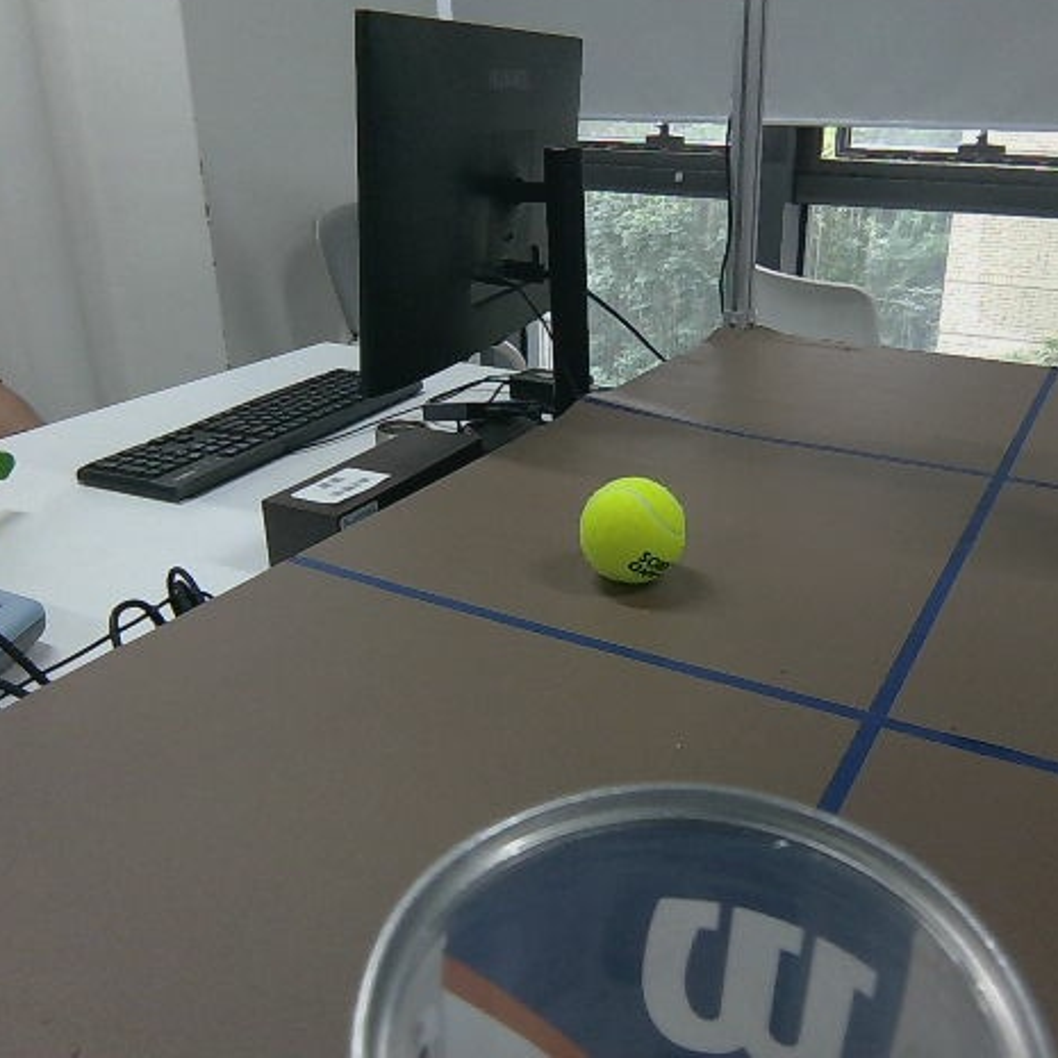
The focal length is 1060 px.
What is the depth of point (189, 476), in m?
1.081
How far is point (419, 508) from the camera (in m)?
0.799
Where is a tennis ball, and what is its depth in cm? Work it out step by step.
Position in the image: (631, 522)
Edges: (632, 478), (632, 581)
Apparent span = 581 - 478 = 103 px
Physical span: about 6.5 cm
Distance from the camera = focal length * physical span / apparent span = 1060 * 6.5 / 103 = 66.9 cm
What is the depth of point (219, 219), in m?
2.118
